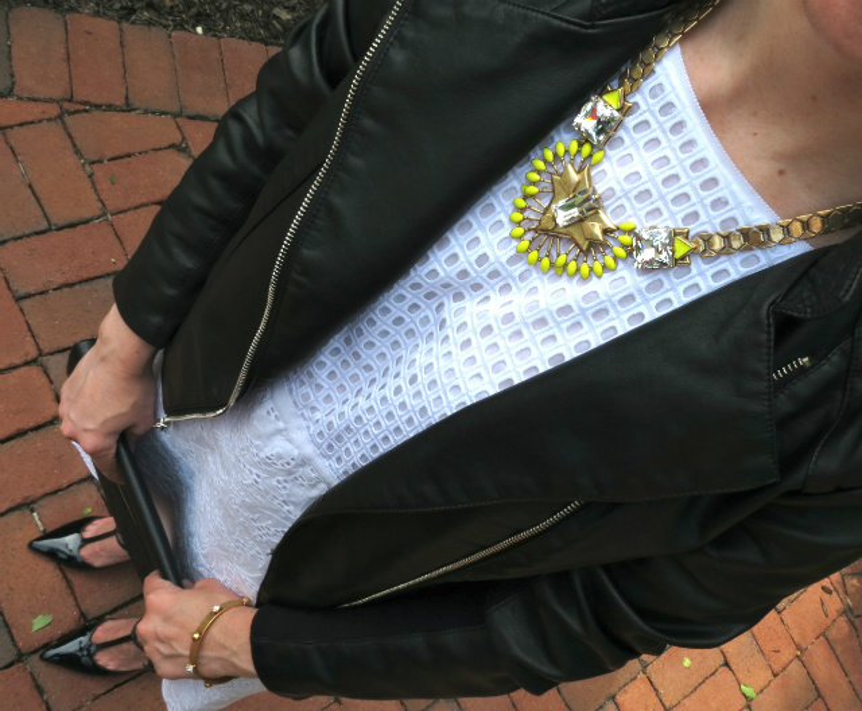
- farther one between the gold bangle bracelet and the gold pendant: The gold bangle bracelet
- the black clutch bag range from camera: 907 mm
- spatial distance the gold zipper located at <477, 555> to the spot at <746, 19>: 380 mm
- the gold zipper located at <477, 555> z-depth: 767 mm
